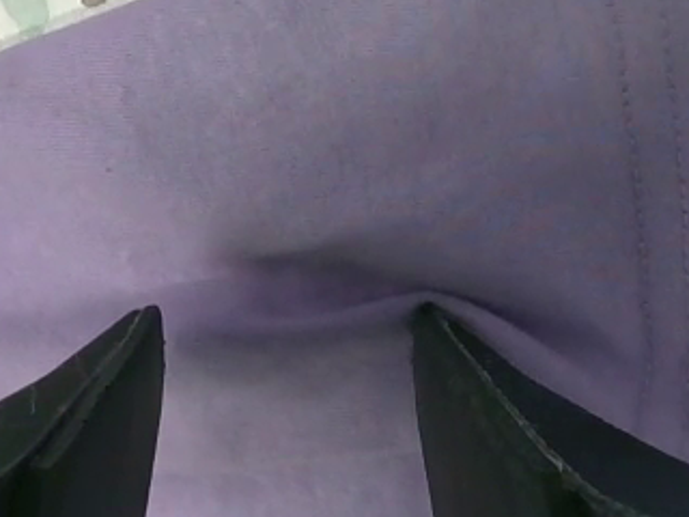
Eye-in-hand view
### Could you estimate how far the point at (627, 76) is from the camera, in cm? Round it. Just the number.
13

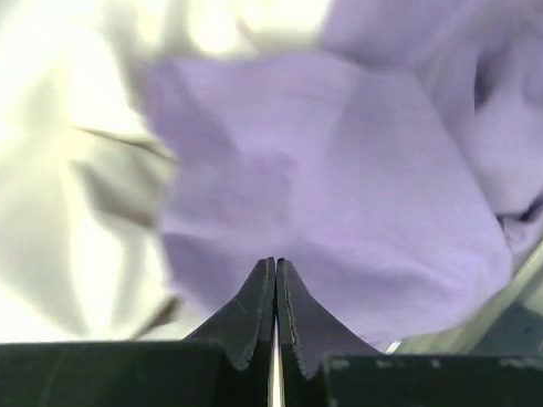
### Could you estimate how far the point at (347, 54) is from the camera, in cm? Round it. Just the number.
18

